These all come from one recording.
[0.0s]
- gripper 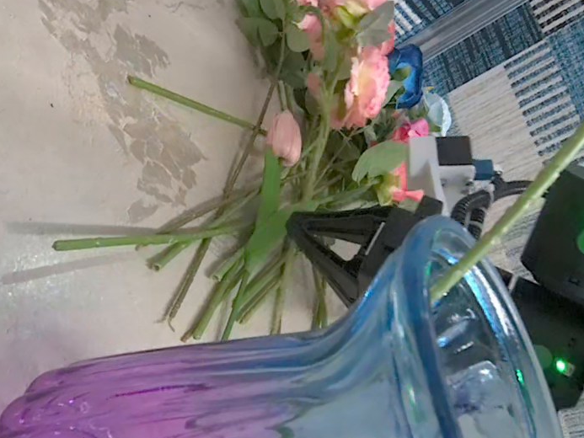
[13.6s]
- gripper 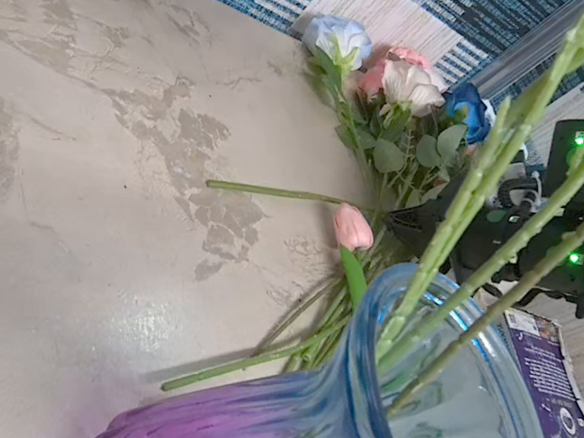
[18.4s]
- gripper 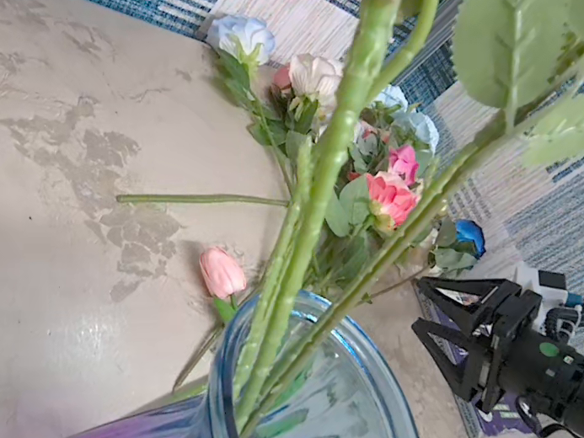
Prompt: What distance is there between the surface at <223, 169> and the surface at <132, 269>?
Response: ~19.2 centimeters

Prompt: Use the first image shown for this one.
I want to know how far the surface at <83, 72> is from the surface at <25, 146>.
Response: ~8.8 centimeters

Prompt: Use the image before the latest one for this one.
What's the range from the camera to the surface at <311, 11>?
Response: ~75.0 centimeters

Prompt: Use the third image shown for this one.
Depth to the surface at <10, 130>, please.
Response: ~44.6 centimeters

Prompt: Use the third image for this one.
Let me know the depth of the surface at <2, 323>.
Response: ~35.8 centimeters

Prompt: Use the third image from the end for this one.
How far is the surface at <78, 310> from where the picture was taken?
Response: ~31.9 centimeters

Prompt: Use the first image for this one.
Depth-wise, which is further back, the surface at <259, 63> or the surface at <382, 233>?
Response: The surface at <259, 63>

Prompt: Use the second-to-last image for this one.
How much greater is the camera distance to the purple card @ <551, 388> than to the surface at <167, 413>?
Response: ~45.0 centimeters

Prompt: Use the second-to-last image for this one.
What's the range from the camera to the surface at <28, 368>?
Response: ~31.4 centimeters

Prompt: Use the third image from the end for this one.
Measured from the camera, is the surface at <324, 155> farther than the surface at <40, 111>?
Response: Yes

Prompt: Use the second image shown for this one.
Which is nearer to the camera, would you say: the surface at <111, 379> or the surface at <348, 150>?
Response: The surface at <111, 379>

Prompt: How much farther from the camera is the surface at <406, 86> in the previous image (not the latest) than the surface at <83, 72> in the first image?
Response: 32.7 centimeters

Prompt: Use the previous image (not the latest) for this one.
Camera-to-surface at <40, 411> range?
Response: ~30.8 centimeters

